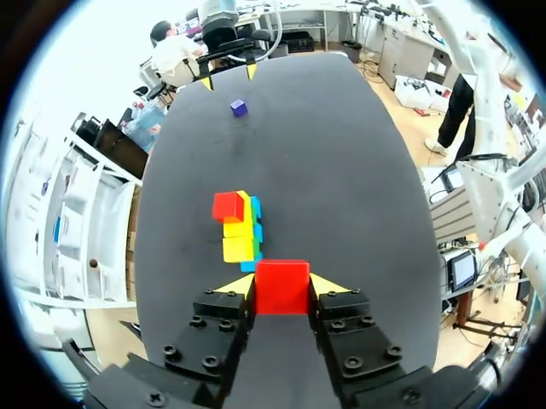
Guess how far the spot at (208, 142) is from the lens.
It's 15.8 in away.
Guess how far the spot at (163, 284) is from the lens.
It's 12.1 in away.
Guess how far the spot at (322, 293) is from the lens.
It's 3.3 in away.
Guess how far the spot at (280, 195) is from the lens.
It's 12.9 in away.
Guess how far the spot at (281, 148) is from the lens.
It's 14.1 in away.
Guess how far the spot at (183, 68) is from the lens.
It's 46.3 in away.
